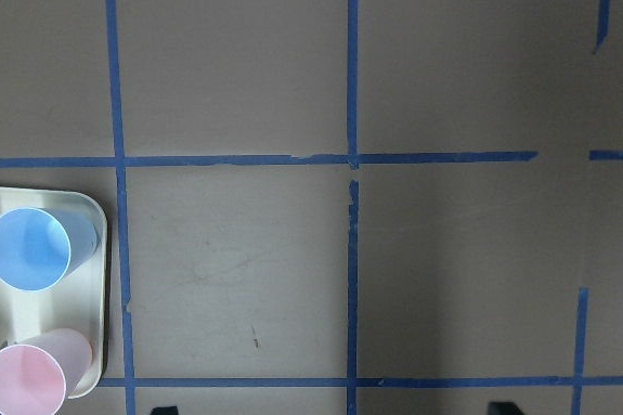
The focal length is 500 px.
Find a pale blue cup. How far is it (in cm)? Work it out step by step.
Location: (36, 246)
Opposite edges: (41, 209), (41, 289)
Size in pixels = 289 − 209 = 80 px
True size ≈ 7.9 cm
Distance from the camera = focal length × true size / size in pixels = 500 × 7.9 / 80 = 49.4 cm
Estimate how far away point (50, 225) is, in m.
0.513
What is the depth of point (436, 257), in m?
0.525
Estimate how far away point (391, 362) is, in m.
0.541
